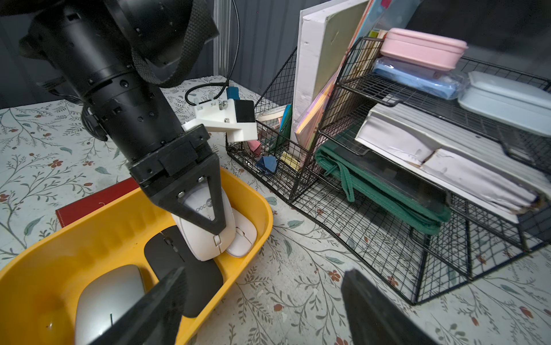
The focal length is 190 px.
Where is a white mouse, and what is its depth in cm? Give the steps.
Position in the image: (244, 242)
Edges: (239, 257), (245, 217)
Size in the image = √((245 - 239)² + (257 - 217)²) = 40 px
Physical size ≈ 5.3 cm
Depth = focal length × physical size / size in the image = 190 × 5.3 / 40 = 25.2 cm
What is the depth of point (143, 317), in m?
0.06
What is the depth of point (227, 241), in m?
0.23
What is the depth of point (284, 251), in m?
0.29
